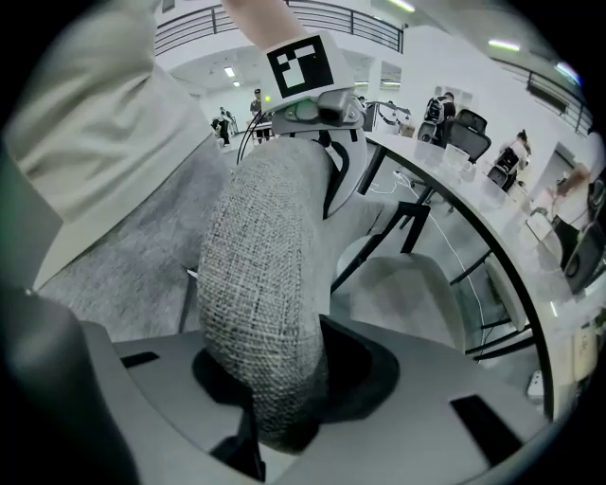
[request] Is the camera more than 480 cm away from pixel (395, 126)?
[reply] No
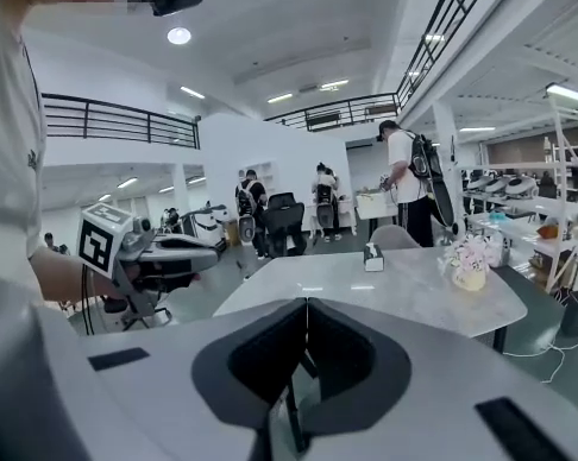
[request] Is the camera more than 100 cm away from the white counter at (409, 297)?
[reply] No
